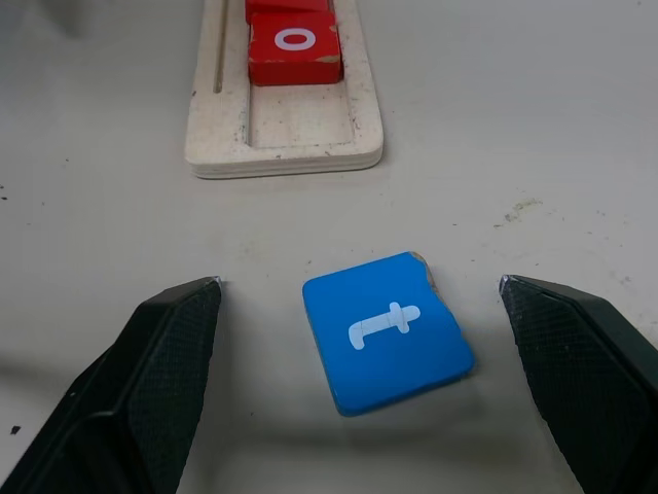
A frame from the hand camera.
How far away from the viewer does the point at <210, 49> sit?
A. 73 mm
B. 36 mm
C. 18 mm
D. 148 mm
D
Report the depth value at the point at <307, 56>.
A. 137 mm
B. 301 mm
A
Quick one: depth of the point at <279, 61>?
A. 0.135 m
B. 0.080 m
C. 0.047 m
A
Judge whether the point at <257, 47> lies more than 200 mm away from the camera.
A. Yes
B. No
B
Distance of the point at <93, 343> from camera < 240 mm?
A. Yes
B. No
A
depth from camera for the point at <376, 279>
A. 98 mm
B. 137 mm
A
